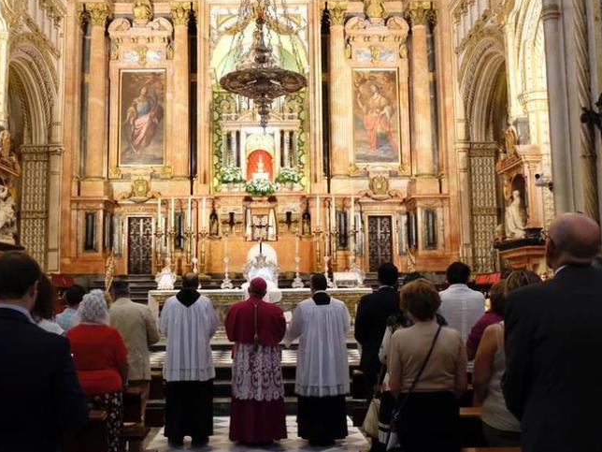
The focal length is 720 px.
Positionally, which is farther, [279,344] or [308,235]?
[308,235]

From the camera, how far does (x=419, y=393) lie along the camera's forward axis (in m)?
4.25

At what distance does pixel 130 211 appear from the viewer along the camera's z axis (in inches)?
801

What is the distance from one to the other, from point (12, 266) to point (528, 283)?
2.90 meters

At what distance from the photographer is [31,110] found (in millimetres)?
18946

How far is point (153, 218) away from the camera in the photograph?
20.3m

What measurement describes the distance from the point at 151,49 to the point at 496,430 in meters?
18.9

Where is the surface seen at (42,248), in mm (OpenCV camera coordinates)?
(-6942, 604, 19010)

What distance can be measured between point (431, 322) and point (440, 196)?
644 inches

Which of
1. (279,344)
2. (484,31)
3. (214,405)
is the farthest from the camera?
(484,31)

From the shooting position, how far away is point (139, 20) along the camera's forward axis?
21.1 meters

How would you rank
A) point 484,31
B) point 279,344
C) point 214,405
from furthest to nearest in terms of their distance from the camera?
point 484,31 → point 214,405 → point 279,344

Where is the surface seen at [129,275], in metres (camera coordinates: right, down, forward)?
(-4.75, 1.37, 19.75)

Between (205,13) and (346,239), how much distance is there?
25.7 feet

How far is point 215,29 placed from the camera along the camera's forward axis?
2137 centimetres

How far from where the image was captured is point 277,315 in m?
7.26

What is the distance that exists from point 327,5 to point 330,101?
2.90 meters

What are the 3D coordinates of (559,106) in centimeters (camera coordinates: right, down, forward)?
(382, -177, 1094)

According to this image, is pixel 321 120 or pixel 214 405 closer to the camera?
pixel 214 405

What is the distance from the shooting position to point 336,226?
20.3 meters

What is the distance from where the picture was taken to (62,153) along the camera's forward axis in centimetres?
1950

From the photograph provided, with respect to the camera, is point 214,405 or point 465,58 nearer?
point 214,405

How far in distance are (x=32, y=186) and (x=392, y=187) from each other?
10.1 m
